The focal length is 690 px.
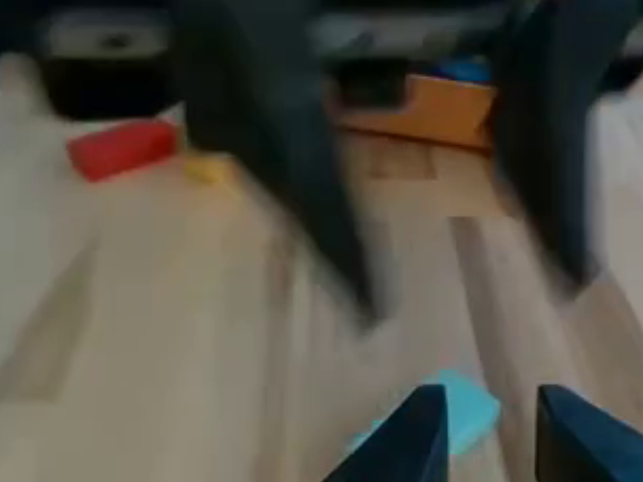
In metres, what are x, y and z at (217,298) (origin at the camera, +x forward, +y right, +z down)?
(0.352, -0.049, 0.029)

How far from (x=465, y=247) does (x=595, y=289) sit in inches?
2.94

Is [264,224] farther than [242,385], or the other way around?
[264,224]

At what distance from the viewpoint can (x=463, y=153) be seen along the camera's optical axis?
0.462 m

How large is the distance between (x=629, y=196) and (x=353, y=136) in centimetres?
18.8

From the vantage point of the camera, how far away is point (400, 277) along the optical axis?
1.184 ft

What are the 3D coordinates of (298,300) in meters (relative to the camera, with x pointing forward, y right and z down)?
(0.349, -0.010, 0.030)

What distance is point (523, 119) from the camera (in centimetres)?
18.7

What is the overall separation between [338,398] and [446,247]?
0.122 m

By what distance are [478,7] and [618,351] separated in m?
0.196

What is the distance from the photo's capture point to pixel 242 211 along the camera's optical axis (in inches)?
16.17

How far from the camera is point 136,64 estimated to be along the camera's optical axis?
194mm

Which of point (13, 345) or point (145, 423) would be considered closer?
point (145, 423)

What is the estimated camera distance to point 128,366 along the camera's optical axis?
317 mm

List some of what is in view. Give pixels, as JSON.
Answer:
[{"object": "teal block", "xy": [459, 415]}]

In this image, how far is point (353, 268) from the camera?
0.495 feet

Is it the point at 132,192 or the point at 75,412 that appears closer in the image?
the point at 75,412

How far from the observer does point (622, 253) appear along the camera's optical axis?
1.226 ft
